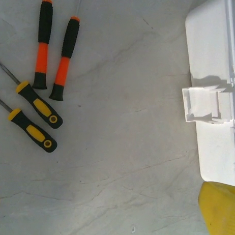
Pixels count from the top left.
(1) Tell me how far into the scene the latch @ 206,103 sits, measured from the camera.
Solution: 263 millimetres
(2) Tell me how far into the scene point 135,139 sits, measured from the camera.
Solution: 271 millimetres
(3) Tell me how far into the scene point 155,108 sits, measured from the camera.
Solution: 278 millimetres
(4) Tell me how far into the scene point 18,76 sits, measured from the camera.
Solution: 206 millimetres
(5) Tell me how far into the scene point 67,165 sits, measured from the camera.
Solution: 236 millimetres
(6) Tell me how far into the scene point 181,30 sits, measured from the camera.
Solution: 283 millimetres
